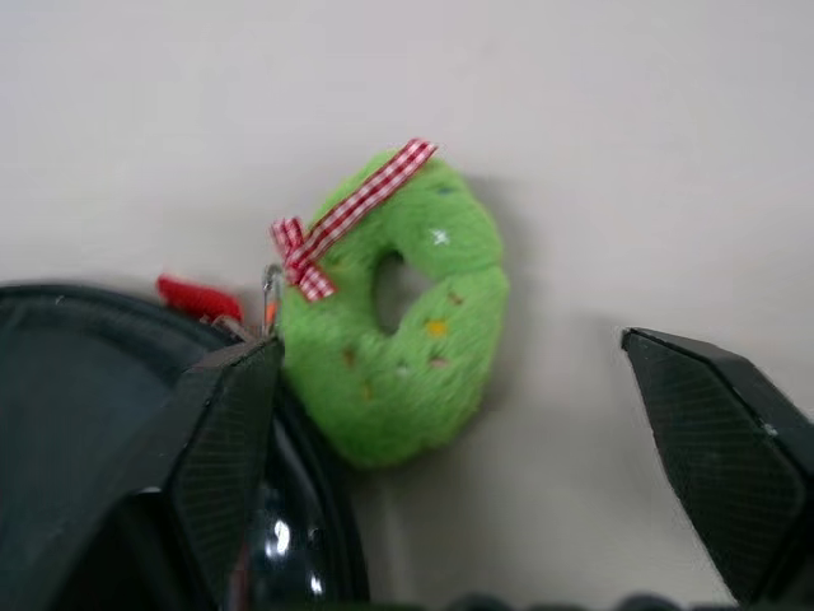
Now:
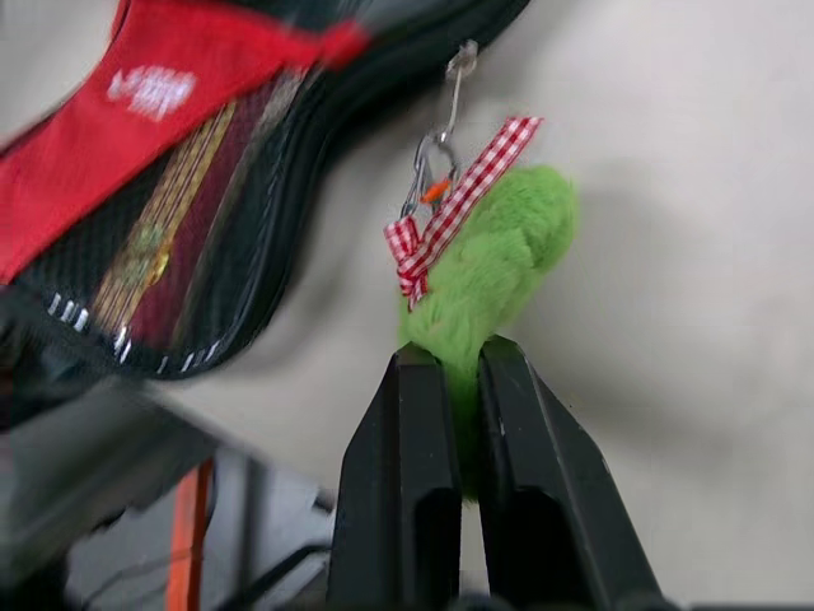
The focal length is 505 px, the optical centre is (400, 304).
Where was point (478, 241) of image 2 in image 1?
moved
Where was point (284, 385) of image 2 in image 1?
out of view
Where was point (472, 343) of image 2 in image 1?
moved
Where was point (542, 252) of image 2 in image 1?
moved
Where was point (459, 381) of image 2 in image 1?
moved
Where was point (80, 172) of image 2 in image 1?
out of view
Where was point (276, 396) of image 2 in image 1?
out of view
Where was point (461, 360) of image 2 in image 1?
moved
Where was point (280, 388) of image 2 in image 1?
out of view
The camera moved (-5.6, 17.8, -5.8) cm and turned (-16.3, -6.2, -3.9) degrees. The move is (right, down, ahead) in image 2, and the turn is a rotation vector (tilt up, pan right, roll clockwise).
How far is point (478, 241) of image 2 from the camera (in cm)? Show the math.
In image 1: it moved, so can't triangulate
Estimated depth ≈ 9.5 cm
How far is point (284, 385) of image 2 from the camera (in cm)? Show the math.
In image 1: out of view, so can't triangulate
Estimated depth ≈ 16.6 cm
